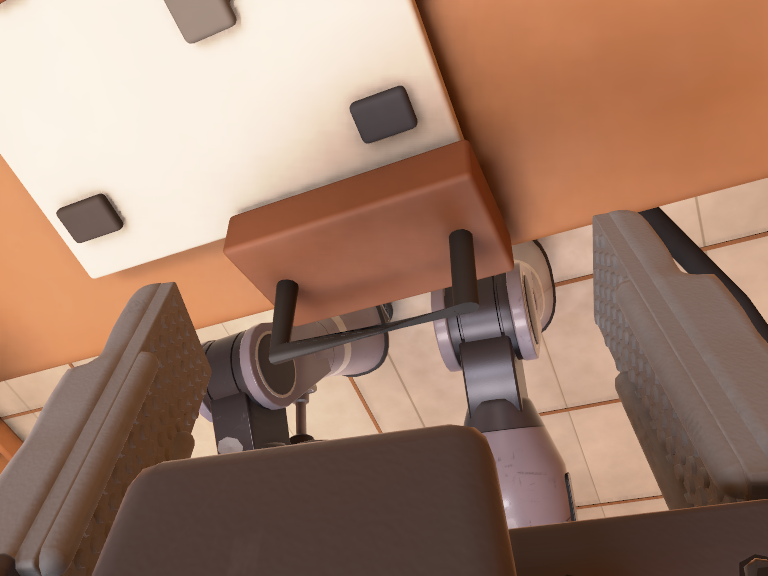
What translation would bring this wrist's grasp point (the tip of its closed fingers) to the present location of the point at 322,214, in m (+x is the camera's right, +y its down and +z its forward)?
(-0.021, -0.026, 0.059)

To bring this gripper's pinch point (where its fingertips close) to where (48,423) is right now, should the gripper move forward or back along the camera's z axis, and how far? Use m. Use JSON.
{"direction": "back", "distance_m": 0.041}

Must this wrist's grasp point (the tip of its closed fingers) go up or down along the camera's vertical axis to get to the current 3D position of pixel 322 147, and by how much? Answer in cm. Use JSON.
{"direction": "up", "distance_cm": 4.9}

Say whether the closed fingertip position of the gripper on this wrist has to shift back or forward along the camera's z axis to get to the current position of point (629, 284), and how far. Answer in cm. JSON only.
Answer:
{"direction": "back", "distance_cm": 3.6}

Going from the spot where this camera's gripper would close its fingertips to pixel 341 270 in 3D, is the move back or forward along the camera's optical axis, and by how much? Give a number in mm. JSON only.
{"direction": "forward", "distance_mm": 77}

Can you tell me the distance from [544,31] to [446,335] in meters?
0.52

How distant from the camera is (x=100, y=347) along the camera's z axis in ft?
1.02

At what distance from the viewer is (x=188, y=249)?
0.27 meters

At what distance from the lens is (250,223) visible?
0.23 metres

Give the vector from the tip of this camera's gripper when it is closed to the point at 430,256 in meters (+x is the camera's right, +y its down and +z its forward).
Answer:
(0.015, -0.013, 0.070)

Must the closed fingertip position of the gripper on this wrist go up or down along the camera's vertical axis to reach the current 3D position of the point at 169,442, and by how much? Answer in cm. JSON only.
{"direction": "down", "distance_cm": 3.0}

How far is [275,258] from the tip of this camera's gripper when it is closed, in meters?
0.08

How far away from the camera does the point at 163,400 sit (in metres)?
0.14

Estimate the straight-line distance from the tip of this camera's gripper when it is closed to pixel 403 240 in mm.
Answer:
67

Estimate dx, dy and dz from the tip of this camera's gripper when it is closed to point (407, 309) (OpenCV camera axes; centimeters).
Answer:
(4.4, 3.8, 110.9)

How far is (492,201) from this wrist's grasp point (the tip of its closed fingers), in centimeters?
8.1

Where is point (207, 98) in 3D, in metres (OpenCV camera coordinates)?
(-0.058, -0.062, 0.219)

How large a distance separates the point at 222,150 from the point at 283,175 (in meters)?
0.02

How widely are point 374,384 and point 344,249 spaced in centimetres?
118.1

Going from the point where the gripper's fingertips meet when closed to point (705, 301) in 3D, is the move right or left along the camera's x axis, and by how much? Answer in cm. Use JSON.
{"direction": "right", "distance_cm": 5.3}
